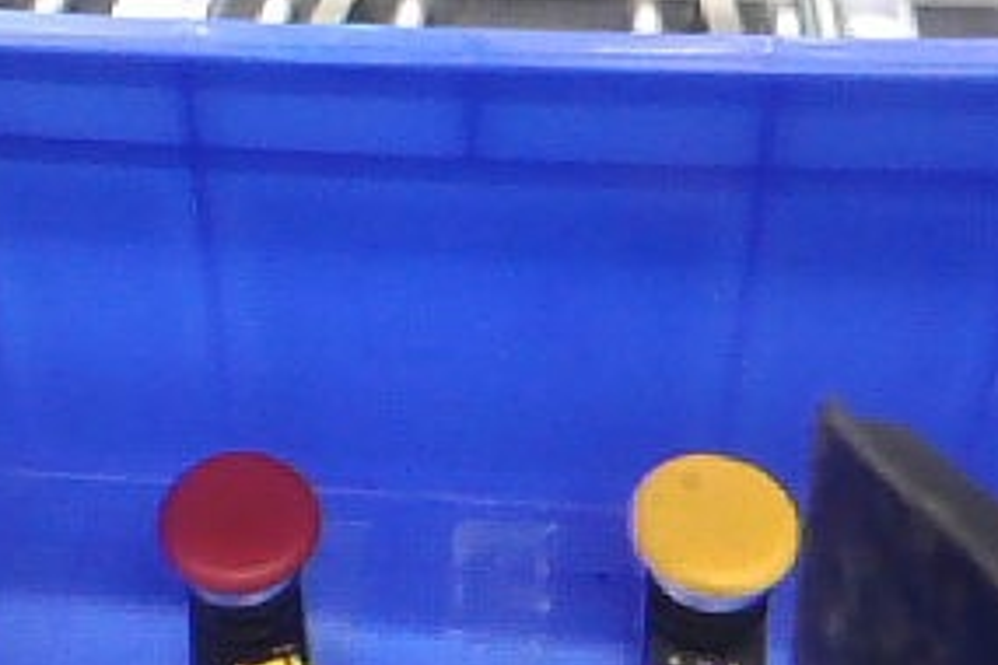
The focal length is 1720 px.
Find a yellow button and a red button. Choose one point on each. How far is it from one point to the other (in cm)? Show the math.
Yellow button: pixel (712, 519), depth ~ 39.8 cm
Red button: pixel (236, 519), depth ~ 40.7 cm
Difference in the image plane ~ 11.0 cm
Depth difference = 40.7 - 39.8 = 0.9 cm
Total distance = sqrt(difference in the image plane**2 + depth difference**2) = sqrt(11.0**2 + 0.9**2) = 11.0 cm
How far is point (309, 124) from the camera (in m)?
0.420
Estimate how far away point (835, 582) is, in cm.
10.9
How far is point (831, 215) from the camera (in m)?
0.420
